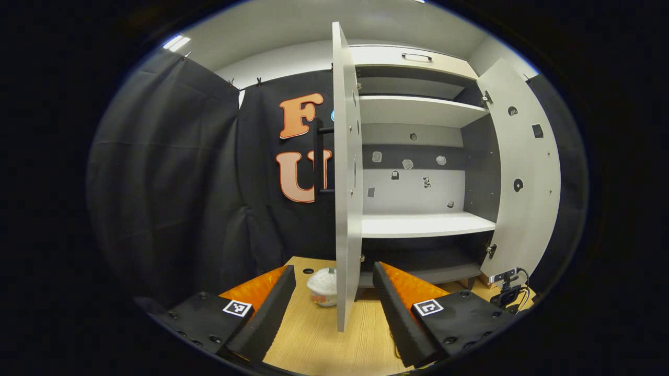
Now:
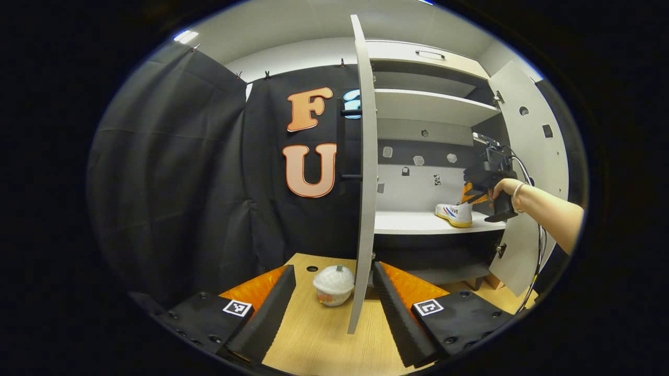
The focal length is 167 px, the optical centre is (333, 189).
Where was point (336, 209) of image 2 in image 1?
[329, 213]
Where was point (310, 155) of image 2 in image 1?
[302, 162]
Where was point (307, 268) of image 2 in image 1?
[303, 270]
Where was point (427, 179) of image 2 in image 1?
[416, 182]
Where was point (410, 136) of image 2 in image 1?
[398, 140]
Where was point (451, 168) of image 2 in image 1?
[441, 171]
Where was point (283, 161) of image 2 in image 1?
[276, 168]
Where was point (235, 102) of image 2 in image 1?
[228, 110]
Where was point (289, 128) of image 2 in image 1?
[282, 135]
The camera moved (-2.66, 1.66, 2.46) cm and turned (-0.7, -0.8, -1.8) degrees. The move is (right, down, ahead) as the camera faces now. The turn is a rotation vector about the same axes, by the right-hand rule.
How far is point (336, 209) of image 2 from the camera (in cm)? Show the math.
Match in image 1: (329, 213)
Lens distortion: small
Without the rotation = (329, 213) rotated by (0.7, 0.8, 1.8) degrees = (331, 211)
Parallax in x = 331 - 336 = -5 px, too small to triangulate
Estimated depth: about 89.6 cm
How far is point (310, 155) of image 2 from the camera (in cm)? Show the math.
Match in image 1: (302, 162)
Lens distortion: small
Without the rotation = (302, 162) rotated by (0.7, 0.8, 1.8) degrees = (305, 159)
Parallax in x = 305 - 310 = -5 px, too small to triangulate
Estimated depth: about 89.7 cm
